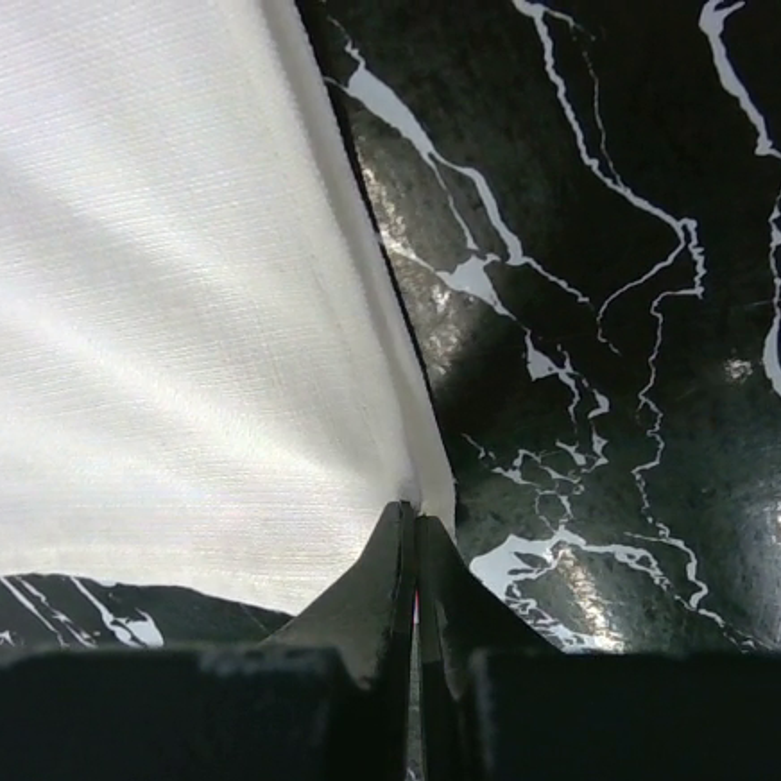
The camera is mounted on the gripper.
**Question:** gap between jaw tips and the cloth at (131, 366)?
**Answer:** 70 millimetres.

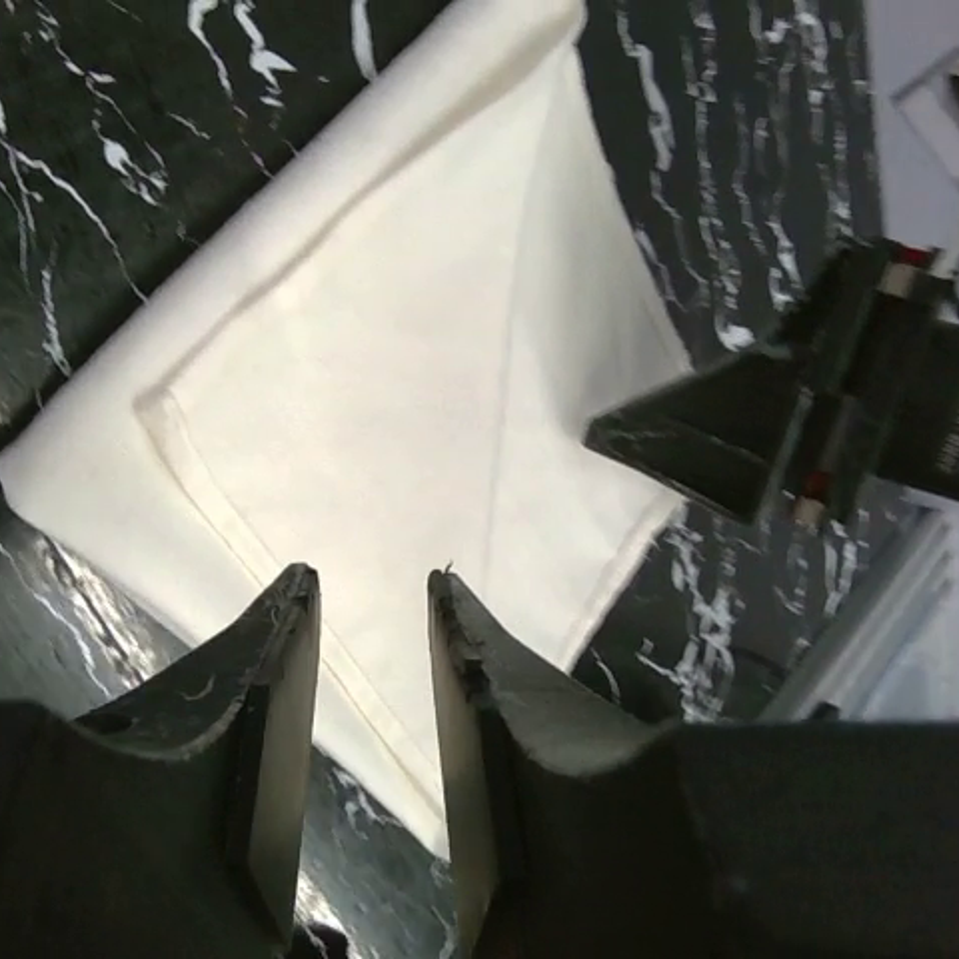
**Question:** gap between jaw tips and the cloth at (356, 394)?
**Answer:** 126 millimetres.

